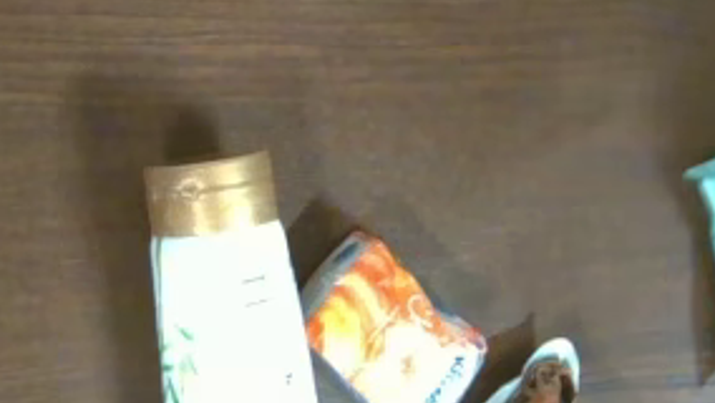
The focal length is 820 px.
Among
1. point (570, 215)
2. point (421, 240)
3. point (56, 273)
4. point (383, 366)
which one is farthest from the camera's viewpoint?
point (570, 215)

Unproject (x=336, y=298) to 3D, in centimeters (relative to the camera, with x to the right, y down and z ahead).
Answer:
(-1.0, 3.8, 32.7)

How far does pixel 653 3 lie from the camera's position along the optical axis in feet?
1.337

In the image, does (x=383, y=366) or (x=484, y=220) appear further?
(x=484, y=220)

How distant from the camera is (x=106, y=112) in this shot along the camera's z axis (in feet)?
1.021

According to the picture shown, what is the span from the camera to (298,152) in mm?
343

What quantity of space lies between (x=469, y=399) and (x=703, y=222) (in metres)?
0.147

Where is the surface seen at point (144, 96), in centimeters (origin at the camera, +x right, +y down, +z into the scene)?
(-8.5, -4.2, 31.7)

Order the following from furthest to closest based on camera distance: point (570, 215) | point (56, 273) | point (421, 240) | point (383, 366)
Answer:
point (570, 215), point (421, 240), point (383, 366), point (56, 273)

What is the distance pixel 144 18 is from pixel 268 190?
0.088 m

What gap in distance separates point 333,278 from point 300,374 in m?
0.044

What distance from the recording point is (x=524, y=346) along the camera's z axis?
39.0 centimetres

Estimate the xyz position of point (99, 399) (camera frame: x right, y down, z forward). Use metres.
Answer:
(-0.103, 0.079, 0.316)

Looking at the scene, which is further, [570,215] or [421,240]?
[570,215]

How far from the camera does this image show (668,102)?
413 millimetres

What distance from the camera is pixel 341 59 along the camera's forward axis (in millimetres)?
348

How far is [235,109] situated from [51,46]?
77mm

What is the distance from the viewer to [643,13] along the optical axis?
1.331 feet

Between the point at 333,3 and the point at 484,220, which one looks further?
the point at 484,220

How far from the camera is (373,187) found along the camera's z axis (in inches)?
14.05

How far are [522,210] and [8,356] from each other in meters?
0.231

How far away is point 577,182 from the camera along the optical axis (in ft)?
1.300

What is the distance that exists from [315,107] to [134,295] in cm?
10.8
